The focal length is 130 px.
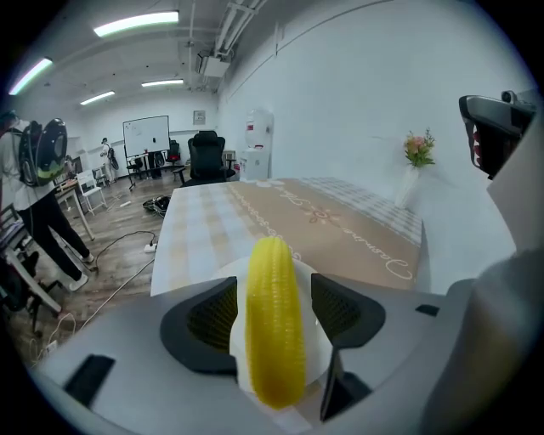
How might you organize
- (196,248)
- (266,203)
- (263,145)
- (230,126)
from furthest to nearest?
(230,126) → (263,145) → (266,203) → (196,248)

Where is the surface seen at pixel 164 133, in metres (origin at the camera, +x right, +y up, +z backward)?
(-2.754, 2.084, -2.339)

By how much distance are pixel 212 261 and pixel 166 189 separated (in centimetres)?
337.5

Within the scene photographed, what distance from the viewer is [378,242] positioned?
9.46 inches

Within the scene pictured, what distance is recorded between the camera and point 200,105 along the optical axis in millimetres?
3535

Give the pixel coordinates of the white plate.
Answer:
(320, 337)

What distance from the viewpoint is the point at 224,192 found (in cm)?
40.3

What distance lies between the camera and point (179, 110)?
3260mm

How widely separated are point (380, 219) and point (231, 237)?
1.438ft

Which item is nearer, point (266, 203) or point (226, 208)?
point (226, 208)

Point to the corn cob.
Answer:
(274, 319)

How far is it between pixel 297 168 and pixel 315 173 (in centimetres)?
23.2

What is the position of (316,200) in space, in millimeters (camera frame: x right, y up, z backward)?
(145, 49, -411)

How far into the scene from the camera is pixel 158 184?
2725 mm

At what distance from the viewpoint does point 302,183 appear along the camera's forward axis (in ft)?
1.931

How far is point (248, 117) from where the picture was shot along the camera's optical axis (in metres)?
1.243

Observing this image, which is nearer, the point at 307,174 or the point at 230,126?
the point at 307,174

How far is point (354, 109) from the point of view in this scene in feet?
1.895

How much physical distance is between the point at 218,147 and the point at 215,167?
11.39 inches
